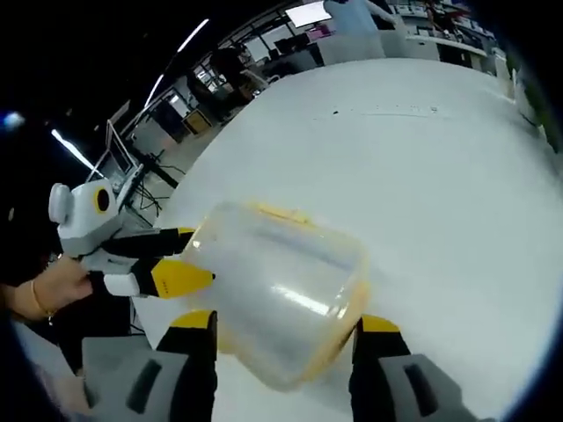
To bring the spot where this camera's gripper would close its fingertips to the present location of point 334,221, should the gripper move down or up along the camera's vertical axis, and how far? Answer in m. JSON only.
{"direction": "up", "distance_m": 0.059}

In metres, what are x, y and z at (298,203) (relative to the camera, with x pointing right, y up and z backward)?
(0.020, 0.029, -0.242)

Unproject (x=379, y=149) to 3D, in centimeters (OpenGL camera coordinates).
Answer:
(13.8, 10.8, -22.4)

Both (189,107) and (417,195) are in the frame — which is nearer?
(417,195)

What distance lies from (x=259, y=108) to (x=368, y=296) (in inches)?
26.94

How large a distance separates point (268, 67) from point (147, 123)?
3.92 m

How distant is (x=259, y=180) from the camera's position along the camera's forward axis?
0.31 meters

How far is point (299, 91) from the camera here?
0.52 metres

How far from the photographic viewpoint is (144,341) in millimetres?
251

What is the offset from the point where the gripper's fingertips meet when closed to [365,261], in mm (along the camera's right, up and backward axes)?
(66, 21, -33)

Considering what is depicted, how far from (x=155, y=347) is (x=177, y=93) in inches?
232.64

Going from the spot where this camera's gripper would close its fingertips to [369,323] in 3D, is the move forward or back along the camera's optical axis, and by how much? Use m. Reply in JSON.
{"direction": "back", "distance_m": 0.039}

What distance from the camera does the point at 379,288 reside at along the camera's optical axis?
0.14 meters

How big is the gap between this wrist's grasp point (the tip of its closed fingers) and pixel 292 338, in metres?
0.04

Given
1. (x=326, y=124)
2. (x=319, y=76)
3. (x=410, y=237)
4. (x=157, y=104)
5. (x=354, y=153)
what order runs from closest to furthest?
(x=410, y=237) < (x=354, y=153) < (x=326, y=124) < (x=319, y=76) < (x=157, y=104)

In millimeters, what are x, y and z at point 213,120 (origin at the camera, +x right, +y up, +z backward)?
(-1685, 2518, -3717)

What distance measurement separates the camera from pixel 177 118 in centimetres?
408.1

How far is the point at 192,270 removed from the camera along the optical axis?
0.417 feet

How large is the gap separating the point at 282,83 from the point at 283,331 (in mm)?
991

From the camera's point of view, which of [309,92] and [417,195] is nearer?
[417,195]

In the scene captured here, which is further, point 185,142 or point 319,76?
point 185,142

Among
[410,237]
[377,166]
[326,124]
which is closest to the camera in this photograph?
[410,237]

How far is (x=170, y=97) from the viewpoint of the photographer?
3601mm

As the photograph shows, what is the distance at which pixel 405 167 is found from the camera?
190 mm

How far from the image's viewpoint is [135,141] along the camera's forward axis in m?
3.92

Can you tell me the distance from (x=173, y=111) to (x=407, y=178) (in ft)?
19.59

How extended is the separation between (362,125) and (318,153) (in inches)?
4.03
